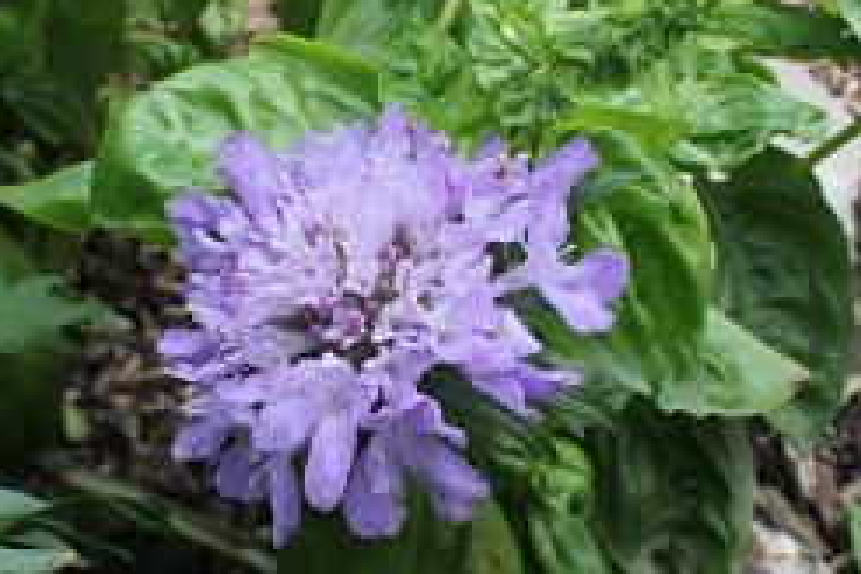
The depth of the purple scabiosa flower is 13.1 in.
Of point column 575, row 561 and point column 218, row 530, the one with the larger depth is point column 218, row 530.
The 3D distance between the purple scabiosa flower near column 369, row 313 and point column 110, row 411 comes to 8.6 in.
